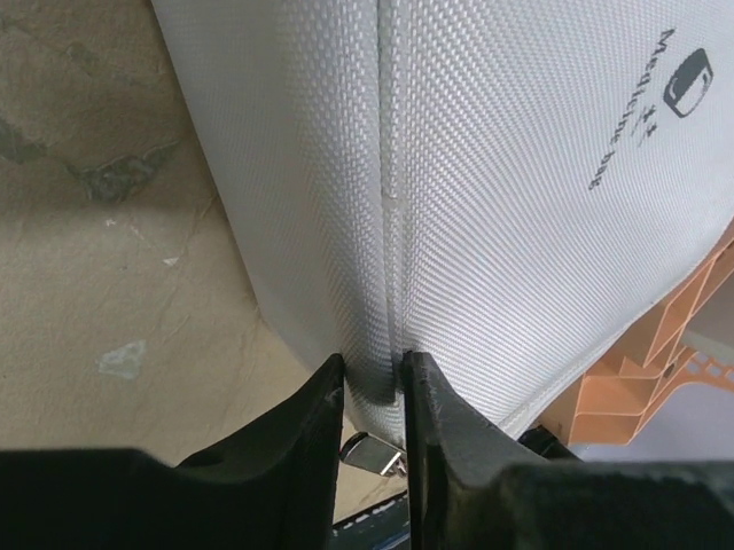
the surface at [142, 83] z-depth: 0.14 meters
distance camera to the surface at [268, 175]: 0.12 meters
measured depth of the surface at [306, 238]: 0.12 meters
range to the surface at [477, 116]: 0.11 meters
